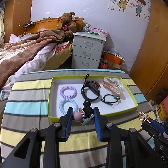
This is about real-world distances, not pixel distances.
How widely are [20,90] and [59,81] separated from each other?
6.41 inches

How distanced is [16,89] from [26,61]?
358 mm

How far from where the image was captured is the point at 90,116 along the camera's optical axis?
10.4 centimetres

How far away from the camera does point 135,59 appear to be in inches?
45.94

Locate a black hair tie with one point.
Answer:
[87,112]

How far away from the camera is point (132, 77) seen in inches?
46.63

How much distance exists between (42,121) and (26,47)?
0.97m

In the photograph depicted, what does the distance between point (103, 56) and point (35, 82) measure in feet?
3.43

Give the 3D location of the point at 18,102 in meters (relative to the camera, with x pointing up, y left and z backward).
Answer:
(-0.058, 0.224, -0.196)

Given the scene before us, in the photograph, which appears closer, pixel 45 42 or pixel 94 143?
pixel 94 143

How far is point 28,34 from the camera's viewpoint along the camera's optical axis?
1182mm

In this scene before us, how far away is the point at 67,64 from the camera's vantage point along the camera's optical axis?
1220 millimetres

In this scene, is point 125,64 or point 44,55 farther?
point 125,64

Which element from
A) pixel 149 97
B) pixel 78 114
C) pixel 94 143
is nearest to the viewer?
pixel 78 114

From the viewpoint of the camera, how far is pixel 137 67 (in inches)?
41.52

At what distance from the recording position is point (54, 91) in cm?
25.2

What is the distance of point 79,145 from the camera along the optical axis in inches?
5.82

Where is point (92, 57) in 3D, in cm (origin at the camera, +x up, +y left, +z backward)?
(35.2, -11.4, -99.2)
